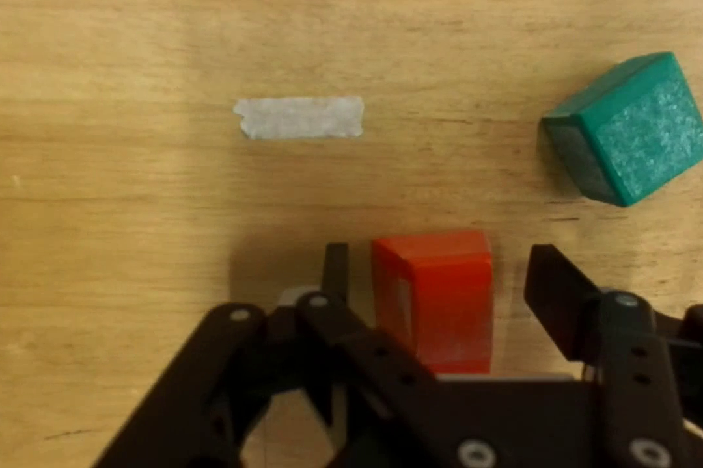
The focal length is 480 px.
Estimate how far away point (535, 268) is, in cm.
16.3
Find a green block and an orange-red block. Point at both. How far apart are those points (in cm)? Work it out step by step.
Green block: pixel (645, 134), depth ≈ 13.8 cm
Orange-red block: pixel (453, 312), depth ≈ 13.7 cm
Gap in the image plane ≈ 7.6 cm
Depth gap = 13.8 − 13.7 = 0.1 cm
Total distance = √(gap in the image plane² + depth gap²) = √(7.6² + 0.1²) = 7.6 cm
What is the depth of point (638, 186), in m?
0.14
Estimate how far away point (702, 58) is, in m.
0.16
